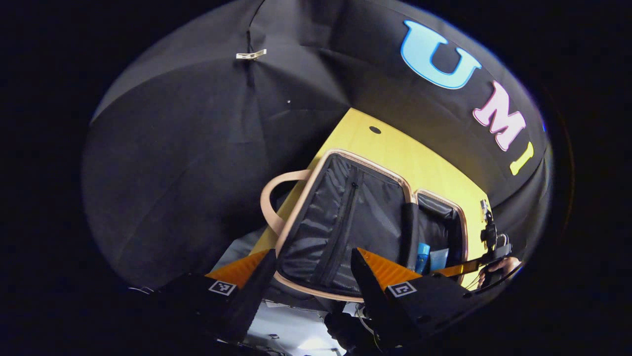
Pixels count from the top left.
Quick one: the spot at pixel (391, 178) nearer the lens than the yellow wood-grain table @ (395, 153)?
Answer:
Yes.
Quick one: the spot at pixel (230, 152) nearer the lens than the spot at pixel (265, 180)?
Answer:
Yes.
Quick one: the spot at pixel (309, 107) nearer the lens than the spot at pixel (380, 194)?
Answer:
No.
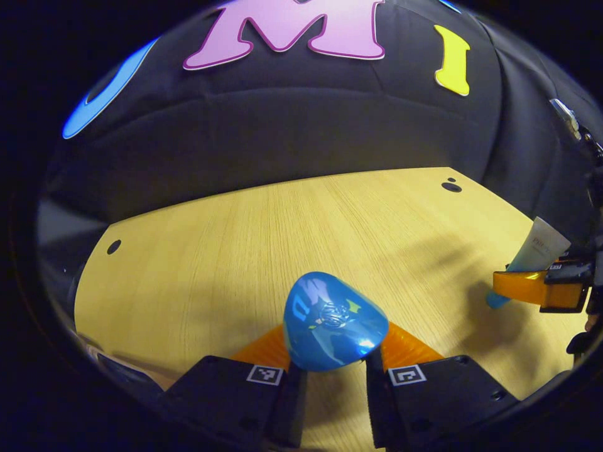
Quick one: the glossy blue bottle @ (334, 317) nearer the lens than the wooden table @ (288, 219)?
Answer:
Yes.
Quick one: the spot at pixel (281, 114) nearer the lens than the spot at pixel (260, 285)?
Answer:
No.
Quick one: the spot at pixel (279, 115) nearer the lens than the spot at pixel (206, 307)?
Answer:
No.
